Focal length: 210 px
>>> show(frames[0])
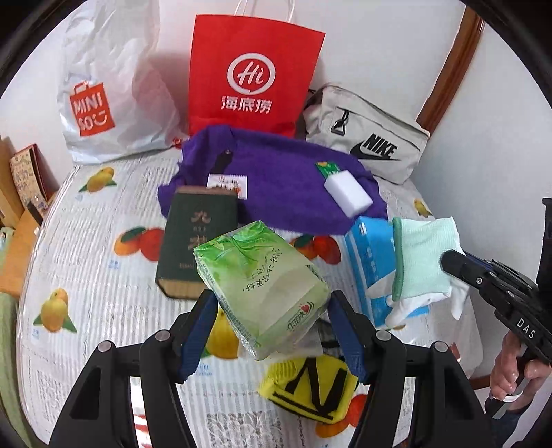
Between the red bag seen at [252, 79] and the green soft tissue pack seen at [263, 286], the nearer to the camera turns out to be the green soft tissue pack.
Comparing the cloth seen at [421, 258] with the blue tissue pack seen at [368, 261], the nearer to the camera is the cloth.
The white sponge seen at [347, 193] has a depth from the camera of 13 inches.
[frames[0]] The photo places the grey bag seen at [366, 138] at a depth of 16 inches.
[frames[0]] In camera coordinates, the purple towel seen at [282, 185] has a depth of 14 inches.
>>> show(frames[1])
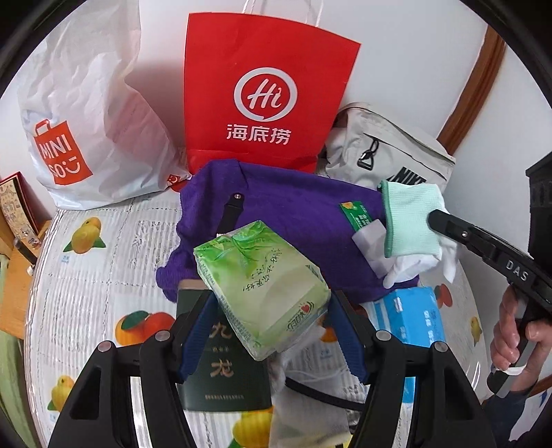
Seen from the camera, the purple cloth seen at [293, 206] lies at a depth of 13 inches.
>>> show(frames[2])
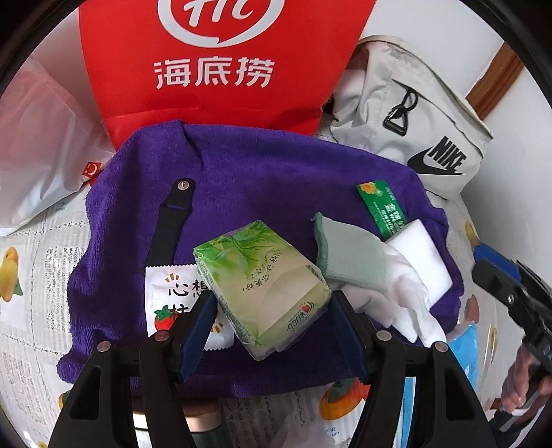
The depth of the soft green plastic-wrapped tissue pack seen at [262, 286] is 4 inches.
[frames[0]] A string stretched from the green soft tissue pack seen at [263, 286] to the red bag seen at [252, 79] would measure 14 inches.
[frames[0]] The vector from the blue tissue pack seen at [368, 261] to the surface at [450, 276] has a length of 5 inches.
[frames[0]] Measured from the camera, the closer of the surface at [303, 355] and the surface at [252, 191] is the surface at [303, 355].
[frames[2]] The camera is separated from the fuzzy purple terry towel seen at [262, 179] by 8 inches.
